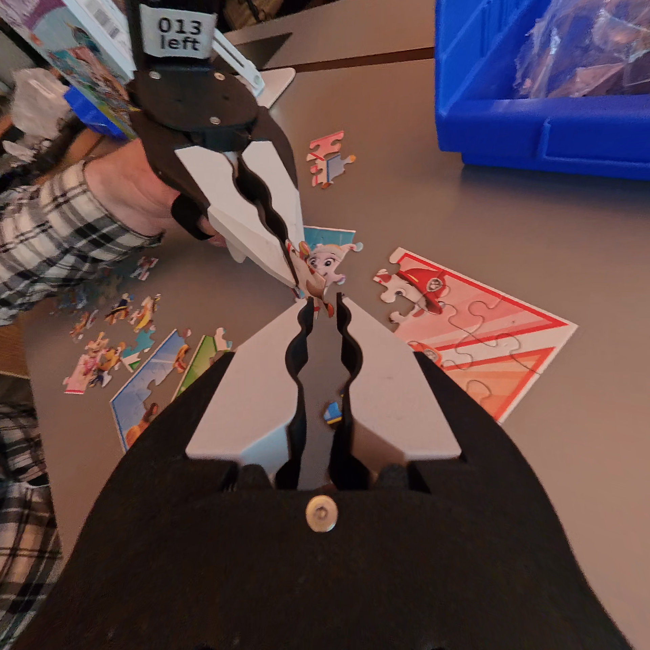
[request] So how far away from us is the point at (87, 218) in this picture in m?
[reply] 0.260 metres
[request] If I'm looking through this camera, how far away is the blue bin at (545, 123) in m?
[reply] 0.145 metres
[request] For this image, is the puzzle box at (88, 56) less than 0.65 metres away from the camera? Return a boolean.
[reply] true
